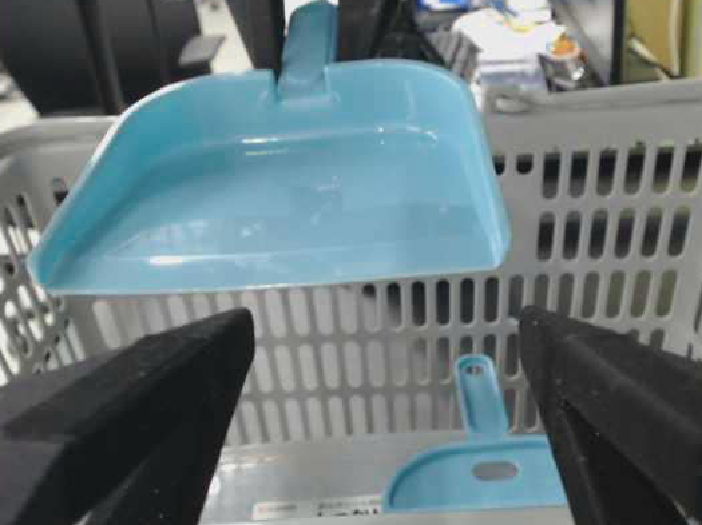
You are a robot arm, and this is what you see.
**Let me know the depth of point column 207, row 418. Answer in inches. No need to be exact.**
6 in

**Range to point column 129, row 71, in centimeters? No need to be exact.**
189 cm

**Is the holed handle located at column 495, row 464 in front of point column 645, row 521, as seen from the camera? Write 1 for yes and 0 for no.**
0

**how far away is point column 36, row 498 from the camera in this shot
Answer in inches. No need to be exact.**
3 in

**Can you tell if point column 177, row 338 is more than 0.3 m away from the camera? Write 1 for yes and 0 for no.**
0

